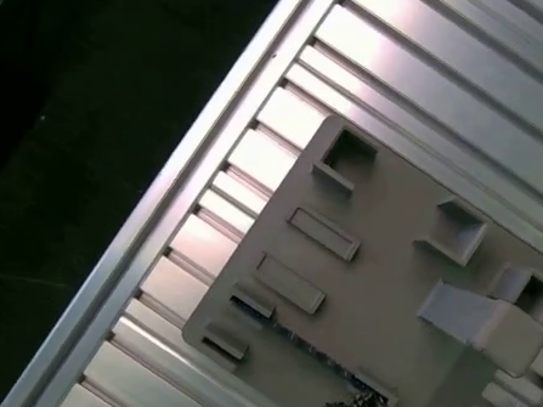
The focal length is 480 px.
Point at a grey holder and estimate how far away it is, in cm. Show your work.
Location: (491, 324)
Endpoints: (470, 345), (499, 300)
Size in the image = √((499 − 470)² + (345 − 300)²) = 54 px
True size ≈ 2.6 cm
Distance from the camera = focal length × true size / size in the image = 480 × 2.6 / 54 = 23.1 cm
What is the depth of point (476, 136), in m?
0.375
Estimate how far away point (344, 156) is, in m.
0.368
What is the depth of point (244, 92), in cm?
37.5
